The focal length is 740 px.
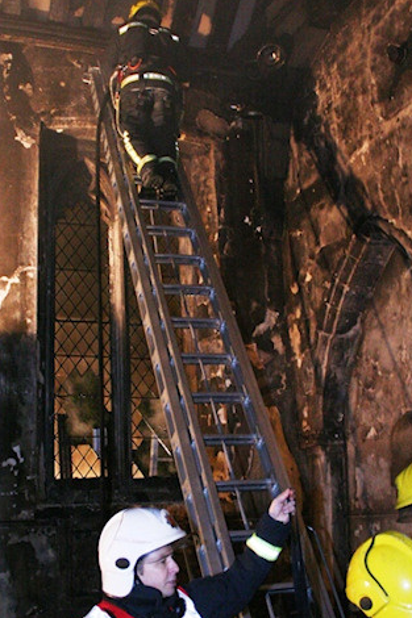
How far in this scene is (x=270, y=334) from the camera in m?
7.65

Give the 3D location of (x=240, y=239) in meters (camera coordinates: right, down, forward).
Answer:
(0.36, -0.72, 7.84)

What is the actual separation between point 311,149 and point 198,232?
2.01 meters

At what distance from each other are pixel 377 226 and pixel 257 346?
6.12 ft

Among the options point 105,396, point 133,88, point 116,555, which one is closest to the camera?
point 116,555

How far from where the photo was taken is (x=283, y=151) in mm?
7853

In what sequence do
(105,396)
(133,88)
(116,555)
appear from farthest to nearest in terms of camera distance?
(105,396)
(133,88)
(116,555)

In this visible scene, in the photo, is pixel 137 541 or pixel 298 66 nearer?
pixel 137 541

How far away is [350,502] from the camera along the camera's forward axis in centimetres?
699

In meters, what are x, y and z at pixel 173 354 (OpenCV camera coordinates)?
(-0.22, 0.30, 4.88)

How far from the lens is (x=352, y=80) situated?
6746 millimetres

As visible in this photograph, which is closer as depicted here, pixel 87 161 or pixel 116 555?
pixel 116 555

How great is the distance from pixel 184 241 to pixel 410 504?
17.5 ft

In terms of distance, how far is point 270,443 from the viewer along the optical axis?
177 inches

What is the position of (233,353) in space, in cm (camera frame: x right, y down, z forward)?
(19, 31, 515)

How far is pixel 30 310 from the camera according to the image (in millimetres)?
7052

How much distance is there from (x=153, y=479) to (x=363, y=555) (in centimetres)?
480

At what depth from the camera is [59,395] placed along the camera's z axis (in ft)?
23.5

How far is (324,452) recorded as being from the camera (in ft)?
22.9

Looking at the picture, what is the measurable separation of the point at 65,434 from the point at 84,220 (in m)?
2.34

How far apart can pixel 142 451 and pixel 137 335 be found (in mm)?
1225

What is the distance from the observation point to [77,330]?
7.57 meters
